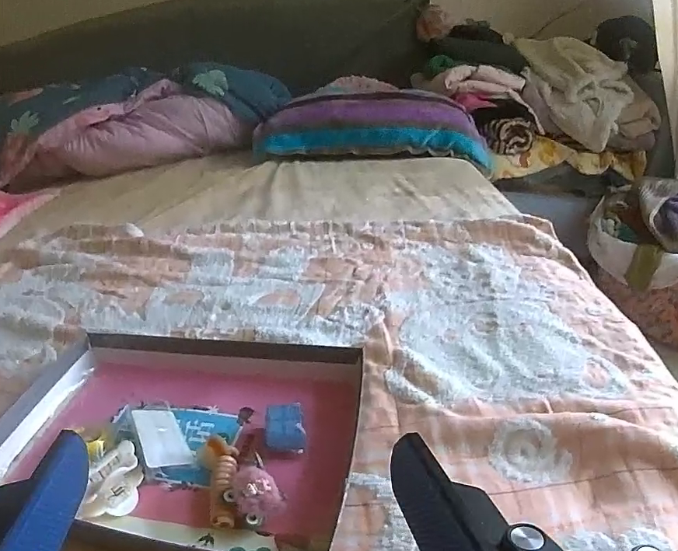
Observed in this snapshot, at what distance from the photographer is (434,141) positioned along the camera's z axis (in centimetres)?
121.3

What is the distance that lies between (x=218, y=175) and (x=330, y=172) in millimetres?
285

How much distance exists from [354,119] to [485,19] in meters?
1.282

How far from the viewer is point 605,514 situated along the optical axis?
0.293 m

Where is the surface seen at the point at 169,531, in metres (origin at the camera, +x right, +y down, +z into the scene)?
(-0.114, 0.181, 0.286)

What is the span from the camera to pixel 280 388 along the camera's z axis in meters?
0.436

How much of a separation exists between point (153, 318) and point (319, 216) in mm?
398

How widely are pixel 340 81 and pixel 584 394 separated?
55.37 inches

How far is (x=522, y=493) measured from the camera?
1.044 ft

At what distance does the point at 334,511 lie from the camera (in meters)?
0.308

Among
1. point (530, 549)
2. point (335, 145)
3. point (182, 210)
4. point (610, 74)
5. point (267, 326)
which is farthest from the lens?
point (610, 74)

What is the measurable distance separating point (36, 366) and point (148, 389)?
0.522 feet

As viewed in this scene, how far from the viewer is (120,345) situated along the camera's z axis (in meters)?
0.465

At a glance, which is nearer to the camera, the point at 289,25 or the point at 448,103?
the point at 448,103

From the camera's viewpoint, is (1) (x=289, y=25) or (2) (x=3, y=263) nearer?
(2) (x=3, y=263)

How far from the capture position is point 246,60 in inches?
75.12

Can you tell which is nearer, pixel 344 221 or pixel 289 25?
pixel 344 221

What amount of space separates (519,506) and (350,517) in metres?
0.128

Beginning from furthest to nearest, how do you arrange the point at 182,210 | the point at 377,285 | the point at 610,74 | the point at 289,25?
1. the point at 289,25
2. the point at 610,74
3. the point at 182,210
4. the point at 377,285

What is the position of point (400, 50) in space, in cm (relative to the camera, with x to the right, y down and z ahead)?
(30.4, -96.9, 190.1)

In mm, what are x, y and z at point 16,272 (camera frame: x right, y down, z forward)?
(-551, -15, 691)

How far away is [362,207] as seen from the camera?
35.33 inches

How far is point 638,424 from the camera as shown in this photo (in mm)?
353
